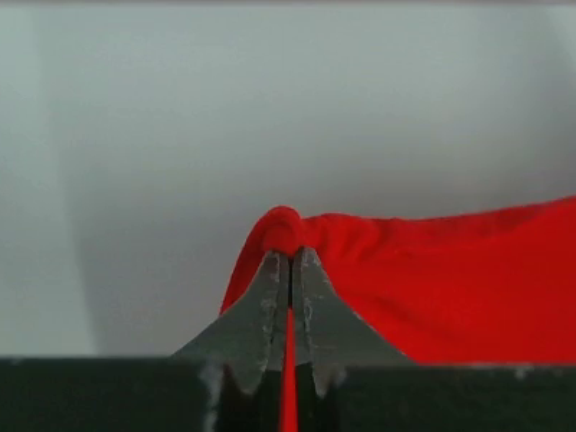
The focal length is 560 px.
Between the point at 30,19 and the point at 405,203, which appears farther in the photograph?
the point at 405,203

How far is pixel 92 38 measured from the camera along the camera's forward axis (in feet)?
1.248

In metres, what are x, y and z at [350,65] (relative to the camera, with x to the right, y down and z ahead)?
(0.053, -0.129, 0.474)

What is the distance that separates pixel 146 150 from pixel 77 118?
0.048 m

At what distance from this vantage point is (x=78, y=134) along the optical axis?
0.361 meters

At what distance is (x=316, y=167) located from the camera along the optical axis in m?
0.429

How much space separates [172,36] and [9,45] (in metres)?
0.109

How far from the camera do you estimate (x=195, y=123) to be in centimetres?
39.7

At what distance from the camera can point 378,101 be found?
47.5cm

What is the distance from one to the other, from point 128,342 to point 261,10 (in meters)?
0.273

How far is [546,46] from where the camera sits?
0.599 meters

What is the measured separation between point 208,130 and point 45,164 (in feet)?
0.363

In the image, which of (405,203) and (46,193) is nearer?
(46,193)

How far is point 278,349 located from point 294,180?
33.5 cm

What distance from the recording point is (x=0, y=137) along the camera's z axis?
341 mm

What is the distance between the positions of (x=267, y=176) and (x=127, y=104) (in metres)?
0.108

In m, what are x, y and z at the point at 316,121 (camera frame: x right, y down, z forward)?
(0.022, -0.075, 0.442)

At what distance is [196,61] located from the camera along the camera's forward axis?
1.348ft

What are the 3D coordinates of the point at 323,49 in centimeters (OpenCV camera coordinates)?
(2.9, -13.9, 46.5)

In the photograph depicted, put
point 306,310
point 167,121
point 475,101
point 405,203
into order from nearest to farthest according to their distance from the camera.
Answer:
point 306,310, point 167,121, point 405,203, point 475,101

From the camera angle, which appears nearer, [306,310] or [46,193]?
[306,310]

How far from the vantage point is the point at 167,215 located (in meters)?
0.370

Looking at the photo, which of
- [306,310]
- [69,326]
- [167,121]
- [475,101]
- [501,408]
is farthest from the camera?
[475,101]
